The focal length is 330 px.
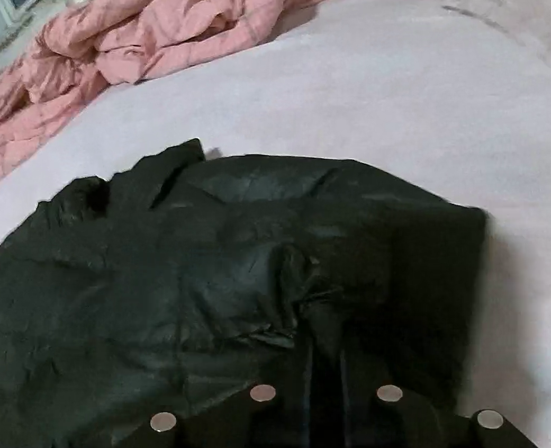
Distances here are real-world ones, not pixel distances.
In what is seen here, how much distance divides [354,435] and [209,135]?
319mm

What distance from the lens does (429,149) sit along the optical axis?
23.9cm

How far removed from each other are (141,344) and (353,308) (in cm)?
13.1

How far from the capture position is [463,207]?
0.169 m

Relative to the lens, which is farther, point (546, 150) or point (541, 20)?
point (541, 20)

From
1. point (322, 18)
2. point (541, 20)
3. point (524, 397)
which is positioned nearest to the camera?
point (524, 397)

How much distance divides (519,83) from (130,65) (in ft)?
1.958

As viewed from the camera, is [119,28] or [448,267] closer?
[448,267]

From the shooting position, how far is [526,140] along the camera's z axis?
0.708 ft

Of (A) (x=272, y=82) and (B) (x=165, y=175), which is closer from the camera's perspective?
(B) (x=165, y=175)

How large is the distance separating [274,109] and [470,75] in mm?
223

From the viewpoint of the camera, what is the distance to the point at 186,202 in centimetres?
23.7

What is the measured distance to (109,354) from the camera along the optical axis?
18.4cm

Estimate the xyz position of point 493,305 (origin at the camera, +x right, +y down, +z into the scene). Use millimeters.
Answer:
(123, 46, 151)

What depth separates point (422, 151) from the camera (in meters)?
0.239

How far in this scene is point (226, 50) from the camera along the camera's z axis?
0.446 meters

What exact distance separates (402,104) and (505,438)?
0.294m

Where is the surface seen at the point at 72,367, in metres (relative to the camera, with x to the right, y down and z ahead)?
(-0.150, 0.097, 0.183)

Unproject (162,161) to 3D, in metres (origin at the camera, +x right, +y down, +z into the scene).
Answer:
(-0.095, -0.052, 0.257)

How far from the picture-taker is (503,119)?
23.7 centimetres

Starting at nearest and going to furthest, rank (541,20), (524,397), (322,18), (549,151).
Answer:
(524,397)
(549,151)
(541,20)
(322,18)

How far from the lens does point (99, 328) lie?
19.7cm

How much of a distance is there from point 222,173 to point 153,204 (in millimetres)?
60
